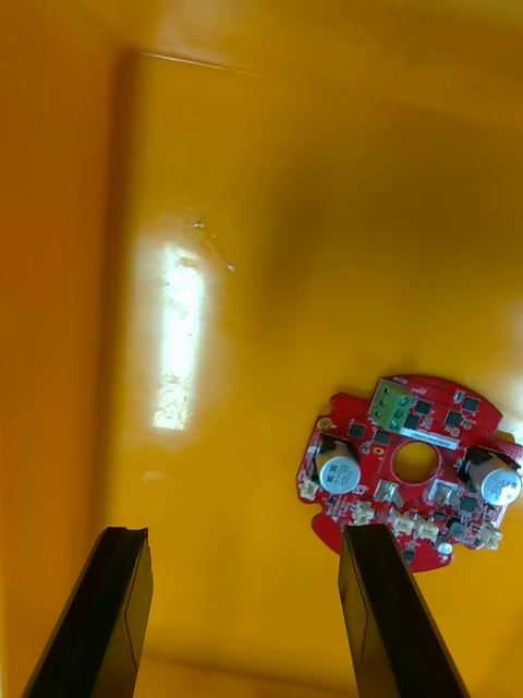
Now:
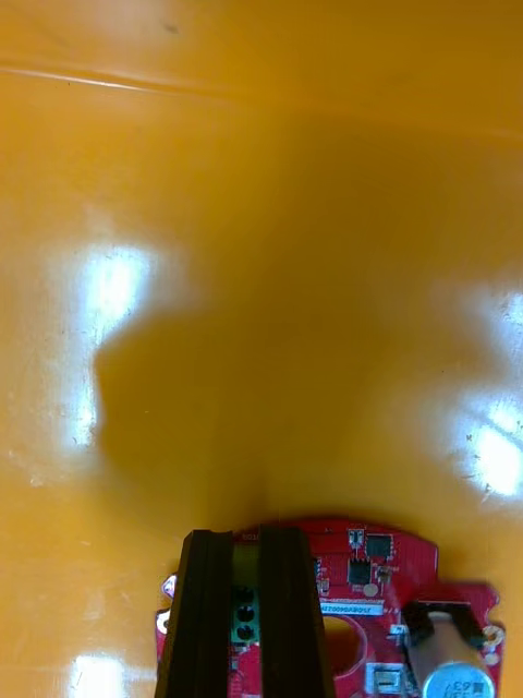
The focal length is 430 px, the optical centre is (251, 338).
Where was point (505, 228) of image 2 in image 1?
out of view
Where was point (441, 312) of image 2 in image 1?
out of view
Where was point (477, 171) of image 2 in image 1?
out of view
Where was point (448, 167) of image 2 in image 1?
out of view
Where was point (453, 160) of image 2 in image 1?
out of view
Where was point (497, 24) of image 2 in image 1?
out of view
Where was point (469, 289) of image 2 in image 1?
out of view
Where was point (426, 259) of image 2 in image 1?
out of view
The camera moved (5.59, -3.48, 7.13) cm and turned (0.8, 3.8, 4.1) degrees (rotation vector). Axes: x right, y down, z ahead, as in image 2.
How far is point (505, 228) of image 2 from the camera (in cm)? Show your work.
In image 1: out of view, so can't triangulate
Estimated depth ~ 8.5 cm
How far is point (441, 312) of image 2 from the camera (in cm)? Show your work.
In image 1: out of view, so can't triangulate
Estimated depth ~ 9.1 cm
